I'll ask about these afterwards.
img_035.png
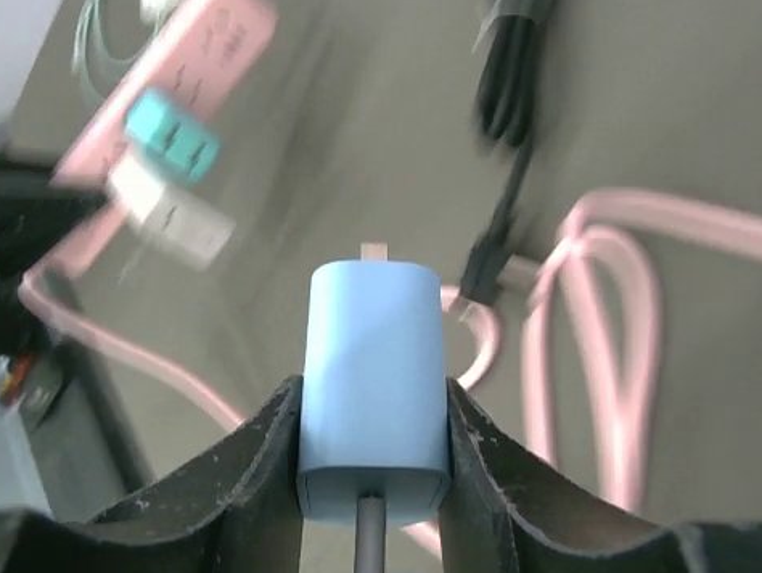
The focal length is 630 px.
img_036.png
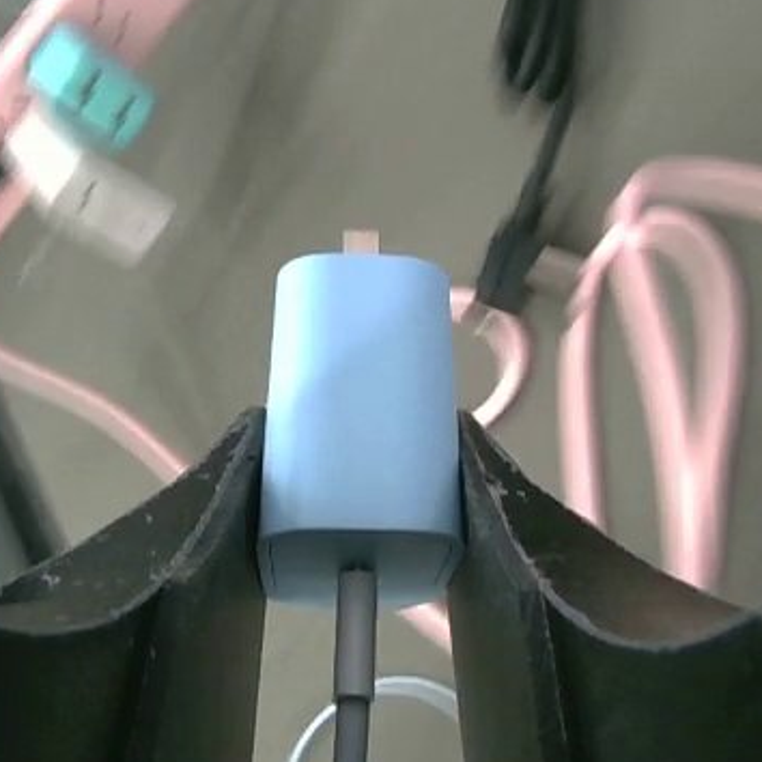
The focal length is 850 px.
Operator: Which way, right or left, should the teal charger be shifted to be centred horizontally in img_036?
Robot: right
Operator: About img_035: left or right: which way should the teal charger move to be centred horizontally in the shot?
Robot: right
